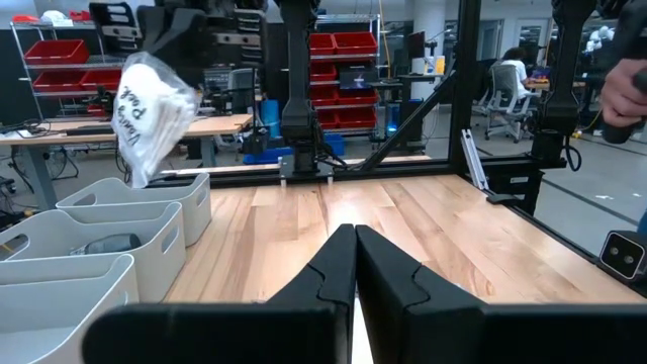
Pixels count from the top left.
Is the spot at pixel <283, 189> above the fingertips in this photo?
Yes.
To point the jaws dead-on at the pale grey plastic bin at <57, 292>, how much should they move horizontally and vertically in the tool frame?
The end effector points straight at the pale grey plastic bin at <57, 292> after shifting 28.6 cm left and 16.0 cm down.
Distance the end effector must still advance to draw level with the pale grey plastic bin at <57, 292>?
The approach depth from the fingertips to the pale grey plastic bin at <57, 292> is about 17.6 cm.
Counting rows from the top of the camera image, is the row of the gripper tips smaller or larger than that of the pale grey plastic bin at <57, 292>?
The row number is smaller for the gripper tips.
